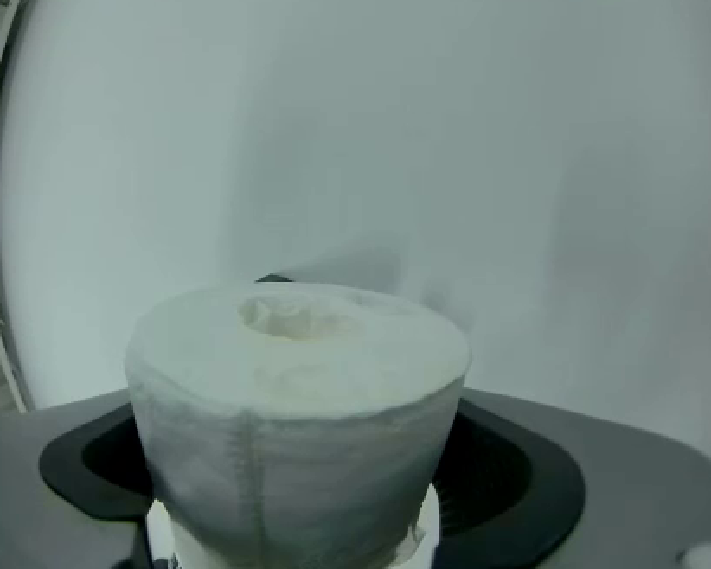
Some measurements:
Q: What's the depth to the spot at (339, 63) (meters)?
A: Around 0.193 m.
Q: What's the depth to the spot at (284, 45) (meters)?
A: Around 0.187 m.
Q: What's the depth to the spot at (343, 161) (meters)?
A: Around 0.223 m.
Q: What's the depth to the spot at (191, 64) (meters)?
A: Around 0.191 m.
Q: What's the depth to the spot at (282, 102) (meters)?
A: Around 0.207 m.
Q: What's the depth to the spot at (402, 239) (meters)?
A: Around 0.241 m.
